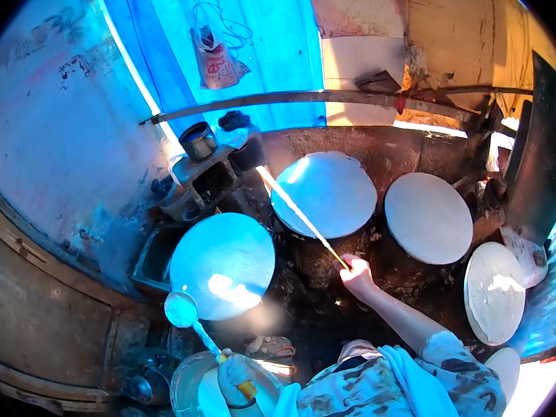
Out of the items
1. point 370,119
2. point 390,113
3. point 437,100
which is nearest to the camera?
point 437,100

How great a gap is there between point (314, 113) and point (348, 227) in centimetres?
54.9

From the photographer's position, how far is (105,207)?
784 millimetres

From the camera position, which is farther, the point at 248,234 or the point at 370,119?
the point at 370,119

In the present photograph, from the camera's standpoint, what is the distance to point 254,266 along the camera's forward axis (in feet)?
2.031

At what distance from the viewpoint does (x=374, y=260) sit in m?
0.842

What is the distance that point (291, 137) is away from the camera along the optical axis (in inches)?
40.02

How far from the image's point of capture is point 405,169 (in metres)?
0.967

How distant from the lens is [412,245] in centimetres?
56.2

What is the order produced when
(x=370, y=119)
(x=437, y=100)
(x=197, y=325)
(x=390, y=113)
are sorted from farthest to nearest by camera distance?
1. (x=370, y=119)
2. (x=390, y=113)
3. (x=437, y=100)
4. (x=197, y=325)

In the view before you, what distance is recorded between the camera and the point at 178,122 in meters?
1.062

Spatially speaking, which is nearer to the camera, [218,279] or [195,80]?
[218,279]

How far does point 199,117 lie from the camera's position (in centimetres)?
101.9

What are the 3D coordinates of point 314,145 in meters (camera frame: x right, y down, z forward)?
(0.181, -0.316, 1.030)

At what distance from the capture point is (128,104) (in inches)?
32.76

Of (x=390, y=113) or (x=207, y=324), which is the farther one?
(x=207, y=324)

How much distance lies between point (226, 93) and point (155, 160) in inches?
23.65

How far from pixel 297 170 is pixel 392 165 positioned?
0.555 meters

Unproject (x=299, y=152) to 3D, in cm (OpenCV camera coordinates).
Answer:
(11.2, -29.5, 109.8)

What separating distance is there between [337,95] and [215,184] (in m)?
0.615

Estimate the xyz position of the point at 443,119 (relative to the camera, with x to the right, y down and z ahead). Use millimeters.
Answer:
(729, -399, 661)

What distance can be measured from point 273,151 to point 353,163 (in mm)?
483

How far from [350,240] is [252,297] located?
1.346ft
